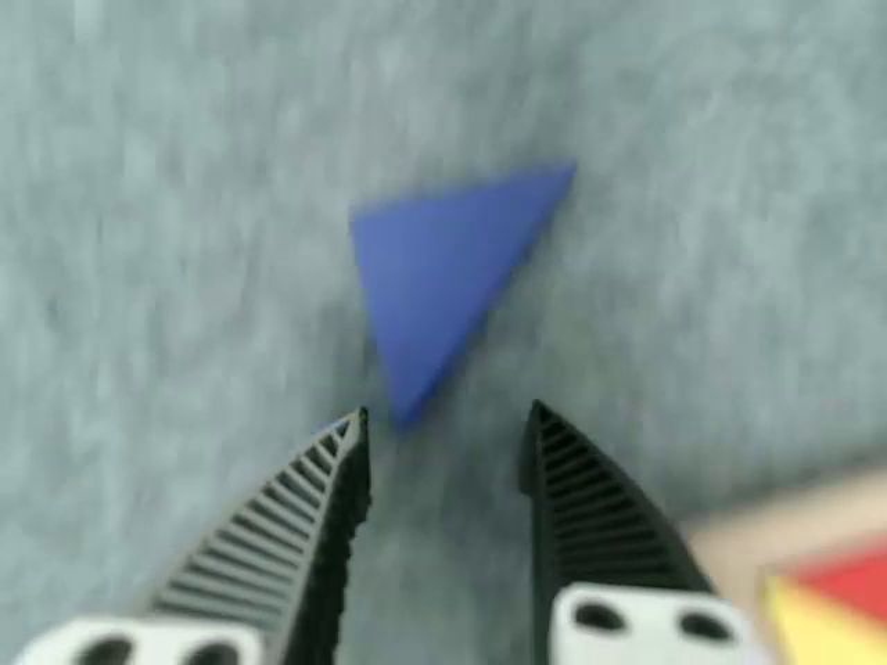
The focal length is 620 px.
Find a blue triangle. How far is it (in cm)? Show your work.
Location: (438, 256)
Opposite edges: (363, 212), (493, 299)
Size in the image = √((493 − 363)² + (299 − 212)²) = 156 px
Physical size ≈ 3.3 cm
Distance from the camera = focal length × physical size / size in the image = 620 × 3.3 / 156 = 13.1 cm
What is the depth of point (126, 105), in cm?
15.0
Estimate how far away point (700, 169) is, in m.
0.13
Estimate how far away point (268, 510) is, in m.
0.10
